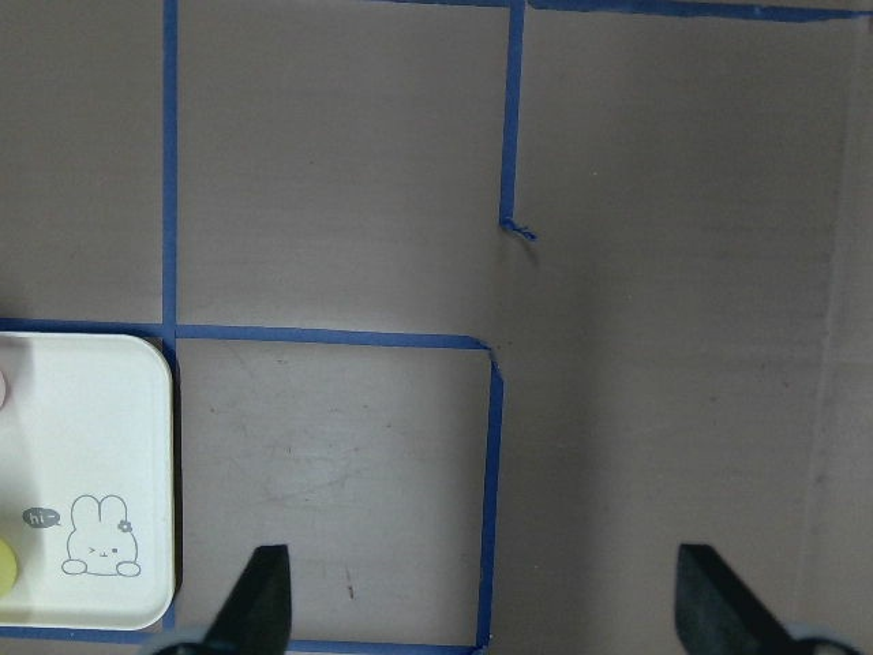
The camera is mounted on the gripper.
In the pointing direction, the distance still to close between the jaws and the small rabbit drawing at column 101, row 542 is 0.300 m.
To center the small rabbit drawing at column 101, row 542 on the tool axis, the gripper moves 0.270 m to the left and 0.138 m down.
